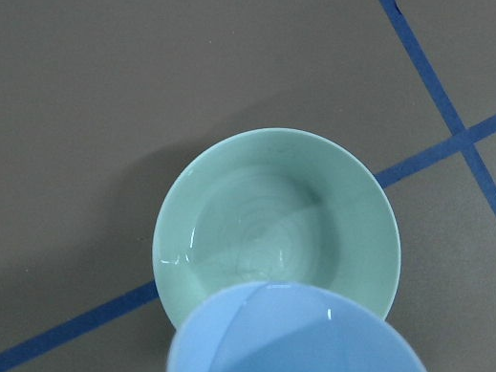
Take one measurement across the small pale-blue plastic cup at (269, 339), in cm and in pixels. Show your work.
True span ≈ 8.5 cm
Edges: (174, 339), (402, 339)
Span in the image = 402 - 174 = 228 px
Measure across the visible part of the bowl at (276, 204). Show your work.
True span ≈ 11.8 cm
Edges: (155, 230), (394, 219)
Span in the image = √((394 - 155)² + (230 - 219)²) = 239 px
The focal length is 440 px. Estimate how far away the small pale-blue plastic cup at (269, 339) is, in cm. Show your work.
Depth = focal length · true span / span in the image = 440 · 8.5 / 228 = 16.4 cm
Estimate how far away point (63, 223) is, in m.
0.247
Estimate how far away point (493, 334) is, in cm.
25.9
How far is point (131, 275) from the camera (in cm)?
24.6
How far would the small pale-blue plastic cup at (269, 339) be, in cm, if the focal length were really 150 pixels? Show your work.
Depth = focal length · true span / span in the image = 150 · 8.5 / 228 = 5.6 cm
